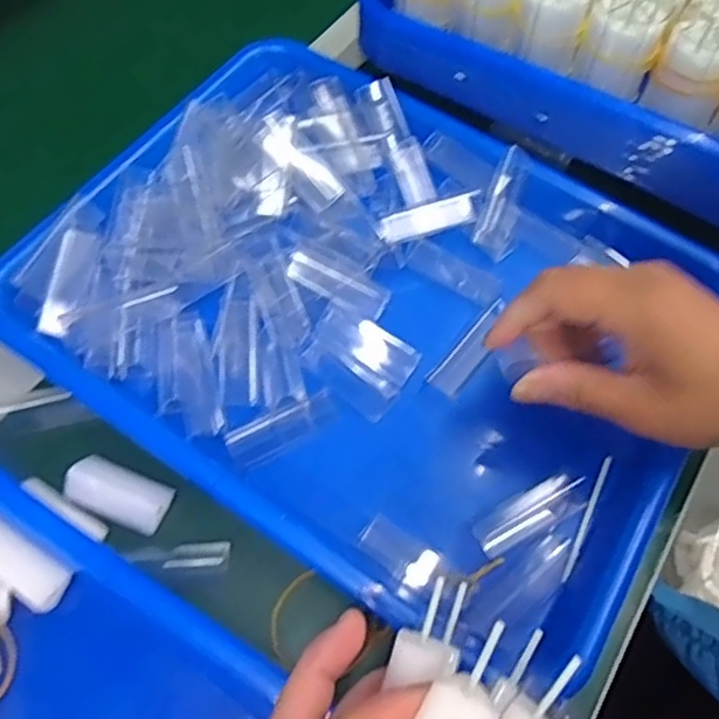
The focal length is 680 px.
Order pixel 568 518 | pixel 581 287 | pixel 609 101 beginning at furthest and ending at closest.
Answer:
1. pixel 609 101
2. pixel 568 518
3. pixel 581 287

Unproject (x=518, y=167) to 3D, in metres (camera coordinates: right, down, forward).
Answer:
(0.090, -0.109, 0.377)

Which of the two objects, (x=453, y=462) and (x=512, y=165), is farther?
(x=512, y=165)

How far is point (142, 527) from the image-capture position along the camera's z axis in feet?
1.04

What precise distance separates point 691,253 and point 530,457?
14.6cm

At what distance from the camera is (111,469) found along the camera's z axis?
32.4cm

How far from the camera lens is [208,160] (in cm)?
37.0

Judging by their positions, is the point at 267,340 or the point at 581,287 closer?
the point at 581,287

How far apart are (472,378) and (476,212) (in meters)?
0.10

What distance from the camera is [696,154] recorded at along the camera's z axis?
0.35 meters

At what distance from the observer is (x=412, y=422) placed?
1.111ft

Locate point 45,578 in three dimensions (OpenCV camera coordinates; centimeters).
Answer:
(-13.0, 9.0, 29.7)

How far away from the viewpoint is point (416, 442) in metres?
0.34

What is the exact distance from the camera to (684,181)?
36.1 cm

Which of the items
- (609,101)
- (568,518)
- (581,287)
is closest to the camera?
(581,287)

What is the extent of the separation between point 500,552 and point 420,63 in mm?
279

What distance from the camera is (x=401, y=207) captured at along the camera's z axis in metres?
0.39

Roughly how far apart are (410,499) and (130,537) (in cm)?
12.8

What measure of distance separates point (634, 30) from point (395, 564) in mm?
288

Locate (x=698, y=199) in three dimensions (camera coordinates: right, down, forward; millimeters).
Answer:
(188, -88, 364)

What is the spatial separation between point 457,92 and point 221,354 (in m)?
0.21

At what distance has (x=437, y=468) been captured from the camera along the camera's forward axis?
1.082 feet

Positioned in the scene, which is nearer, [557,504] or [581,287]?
[581,287]
